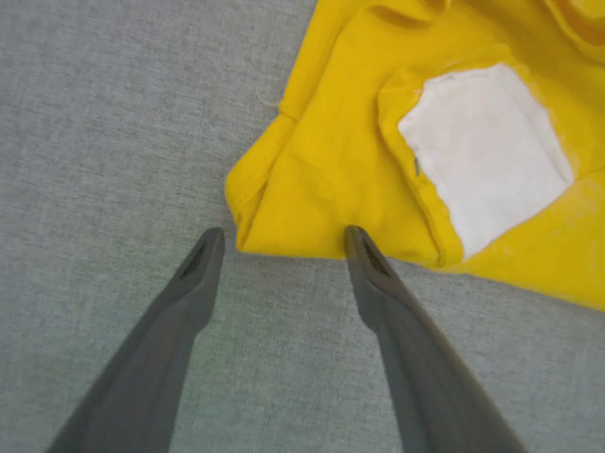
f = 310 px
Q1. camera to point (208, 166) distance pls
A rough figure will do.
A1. 110 mm

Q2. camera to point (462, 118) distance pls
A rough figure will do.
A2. 114 mm

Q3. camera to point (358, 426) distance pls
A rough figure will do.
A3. 119 mm

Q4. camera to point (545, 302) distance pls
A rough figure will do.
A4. 127 mm

